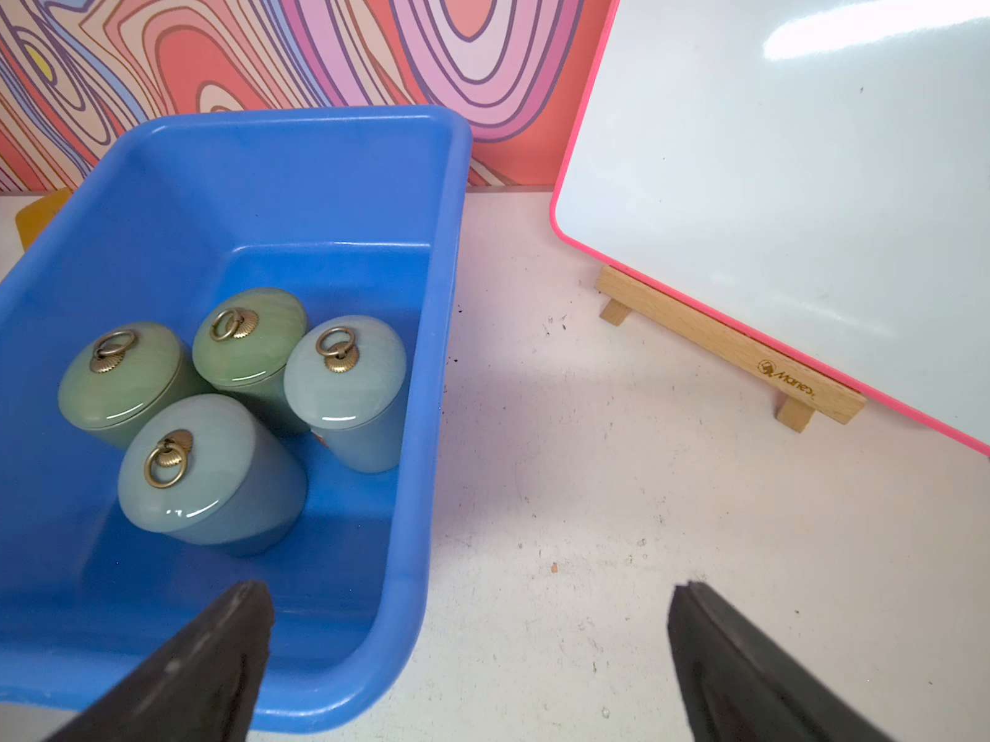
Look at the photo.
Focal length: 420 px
- Pushing the tea canister at (210, 480) leftward: does that bring it nearer the image centre?
= no
- If y counts upward from the bottom of the image, does max(y of the tea canister at (210, 480), y of the green canister at (247, 336)) equal the y of the tea canister at (210, 480)?
= no
